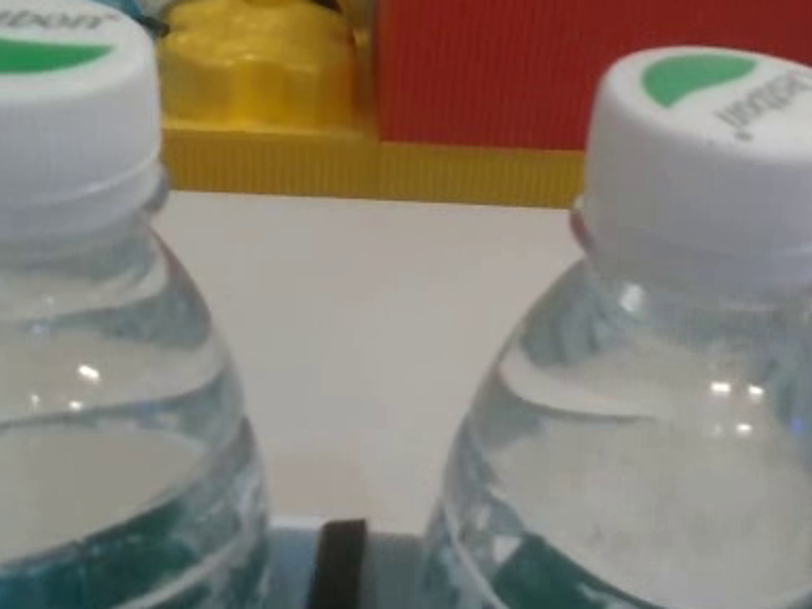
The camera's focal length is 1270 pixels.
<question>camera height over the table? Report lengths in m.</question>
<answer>0.246</answer>
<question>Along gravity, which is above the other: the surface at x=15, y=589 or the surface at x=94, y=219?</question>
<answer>surface at x=94, y=219</answer>
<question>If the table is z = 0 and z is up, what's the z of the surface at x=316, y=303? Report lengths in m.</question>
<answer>0.000</answer>
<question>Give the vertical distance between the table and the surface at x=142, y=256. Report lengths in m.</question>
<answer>0.166</answer>
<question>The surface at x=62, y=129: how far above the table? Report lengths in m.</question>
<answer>0.186</answer>
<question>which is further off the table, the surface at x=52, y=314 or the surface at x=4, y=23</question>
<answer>surface at x=4, y=23</answer>
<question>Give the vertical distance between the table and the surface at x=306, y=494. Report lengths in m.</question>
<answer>0.000</answer>
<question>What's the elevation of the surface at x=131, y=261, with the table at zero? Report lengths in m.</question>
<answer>0.166</answer>
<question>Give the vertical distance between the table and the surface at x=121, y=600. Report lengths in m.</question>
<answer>0.130</answer>
